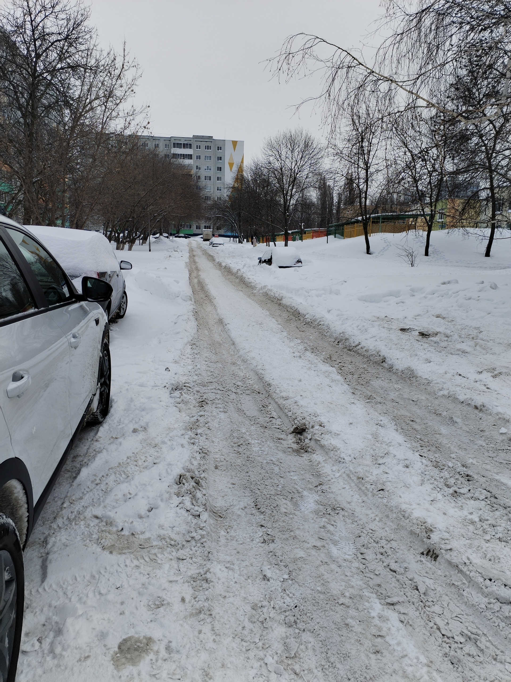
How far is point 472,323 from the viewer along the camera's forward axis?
7.47 metres

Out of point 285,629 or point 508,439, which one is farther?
point 508,439

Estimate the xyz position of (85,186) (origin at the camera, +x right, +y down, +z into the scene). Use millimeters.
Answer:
(-5977, -5426, 14594)

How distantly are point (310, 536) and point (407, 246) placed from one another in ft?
104

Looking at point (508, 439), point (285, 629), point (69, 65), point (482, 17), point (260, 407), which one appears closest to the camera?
point (285, 629)

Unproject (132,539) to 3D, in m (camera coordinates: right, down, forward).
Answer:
(-0.72, 1.16, 2.43)

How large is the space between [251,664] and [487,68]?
7.54 meters

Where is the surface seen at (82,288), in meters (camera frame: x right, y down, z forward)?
(-1.43, -0.43, 3.45)

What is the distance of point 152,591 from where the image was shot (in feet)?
6.77

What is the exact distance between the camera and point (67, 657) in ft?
5.62

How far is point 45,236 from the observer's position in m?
6.14

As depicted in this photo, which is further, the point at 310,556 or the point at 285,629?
the point at 310,556

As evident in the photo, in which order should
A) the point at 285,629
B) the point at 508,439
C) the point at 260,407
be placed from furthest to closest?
the point at 260,407 > the point at 508,439 > the point at 285,629

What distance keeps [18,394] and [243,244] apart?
61.5 m

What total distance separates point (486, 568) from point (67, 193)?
1651 cm

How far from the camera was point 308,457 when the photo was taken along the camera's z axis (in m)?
3.39

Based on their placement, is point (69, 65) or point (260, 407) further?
point (69, 65)

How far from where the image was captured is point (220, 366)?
5.71 m

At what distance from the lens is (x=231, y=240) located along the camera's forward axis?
79.9m

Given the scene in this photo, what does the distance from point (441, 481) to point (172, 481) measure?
1.94 meters

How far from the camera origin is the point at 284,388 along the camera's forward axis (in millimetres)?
4844

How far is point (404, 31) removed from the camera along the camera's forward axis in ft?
18.5

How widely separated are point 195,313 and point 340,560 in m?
7.48
